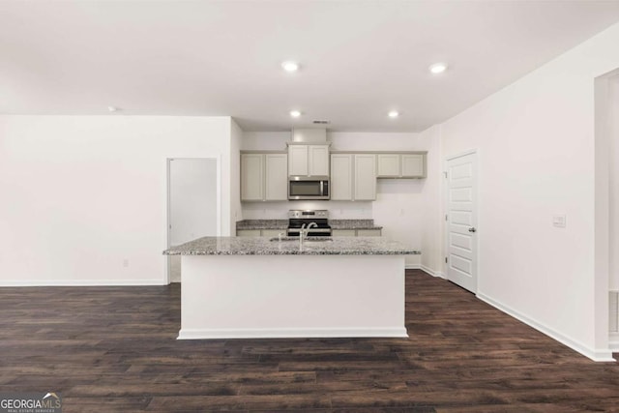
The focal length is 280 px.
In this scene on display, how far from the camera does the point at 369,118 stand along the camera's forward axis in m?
4.63

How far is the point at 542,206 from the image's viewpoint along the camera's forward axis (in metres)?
2.87

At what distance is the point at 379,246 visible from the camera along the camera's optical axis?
2.81 m

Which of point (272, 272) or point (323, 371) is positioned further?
point (272, 272)

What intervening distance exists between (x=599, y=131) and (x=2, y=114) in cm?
748

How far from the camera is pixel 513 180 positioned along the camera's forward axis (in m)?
3.26

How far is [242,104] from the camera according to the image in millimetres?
3941

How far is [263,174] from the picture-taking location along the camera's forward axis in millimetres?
5184

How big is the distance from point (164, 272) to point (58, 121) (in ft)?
9.43

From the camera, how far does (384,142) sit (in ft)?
18.5

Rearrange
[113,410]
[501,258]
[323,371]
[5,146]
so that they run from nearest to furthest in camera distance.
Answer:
[113,410]
[323,371]
[501,258]
[5,146]

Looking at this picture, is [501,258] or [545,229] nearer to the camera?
[545,229]

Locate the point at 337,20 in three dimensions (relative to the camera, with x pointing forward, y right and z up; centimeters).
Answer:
(212, 21, 139)

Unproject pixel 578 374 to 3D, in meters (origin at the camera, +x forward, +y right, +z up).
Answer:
(2.15, 2.05, -1.28)

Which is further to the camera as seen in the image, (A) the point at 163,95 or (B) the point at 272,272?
(A) the point at 163,95

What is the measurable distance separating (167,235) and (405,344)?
12.3 ft

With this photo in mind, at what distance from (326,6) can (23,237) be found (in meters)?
5.52

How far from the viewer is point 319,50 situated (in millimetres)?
2516

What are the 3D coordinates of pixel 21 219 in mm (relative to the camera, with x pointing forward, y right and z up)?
(4418, -4480, -196)

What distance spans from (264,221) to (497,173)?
3769 mm

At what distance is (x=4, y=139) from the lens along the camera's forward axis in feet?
14.4

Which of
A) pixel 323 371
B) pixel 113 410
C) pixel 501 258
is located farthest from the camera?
pixel 501 258

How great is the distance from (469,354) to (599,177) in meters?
1.83
